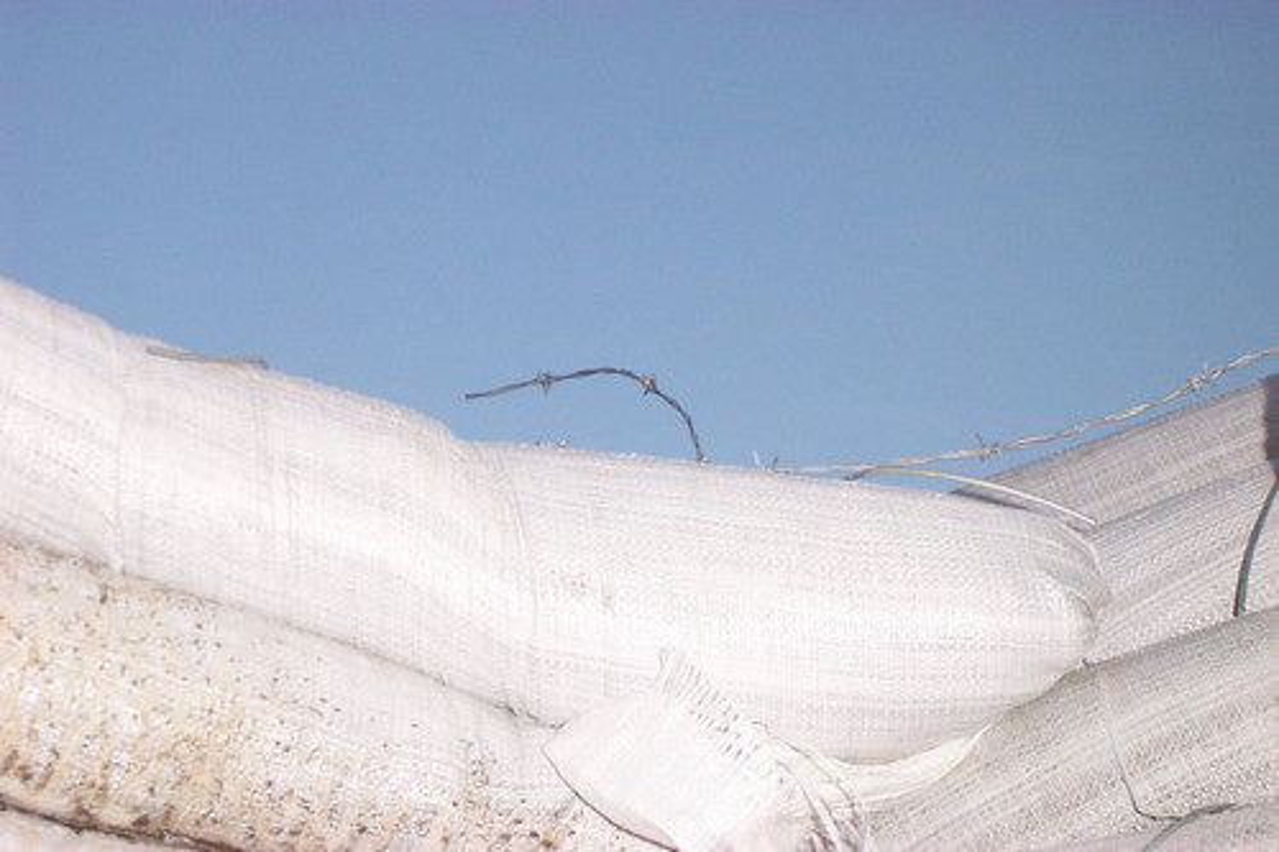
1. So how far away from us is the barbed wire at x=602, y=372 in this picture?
Somewhere near 202.7 centimetres.
